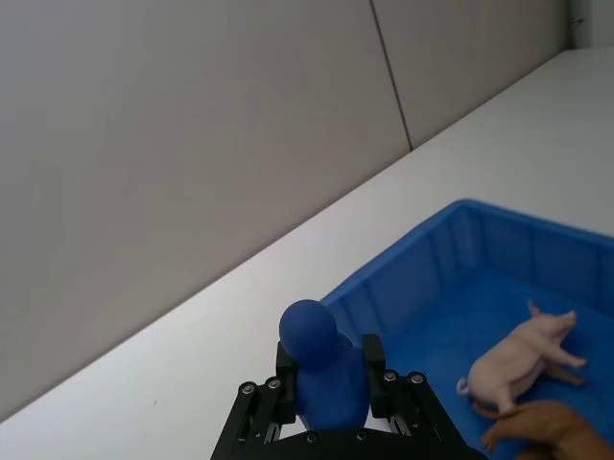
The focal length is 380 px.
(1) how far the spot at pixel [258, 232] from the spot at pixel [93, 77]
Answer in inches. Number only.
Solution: 10.6
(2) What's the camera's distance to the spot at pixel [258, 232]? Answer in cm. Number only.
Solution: 53.7
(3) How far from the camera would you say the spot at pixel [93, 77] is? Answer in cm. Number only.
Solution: 39.6
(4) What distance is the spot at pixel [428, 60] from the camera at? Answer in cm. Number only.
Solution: 60.8
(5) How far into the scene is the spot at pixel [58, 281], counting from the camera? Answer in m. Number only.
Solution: 0.420
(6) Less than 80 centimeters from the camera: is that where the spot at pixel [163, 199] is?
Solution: yes
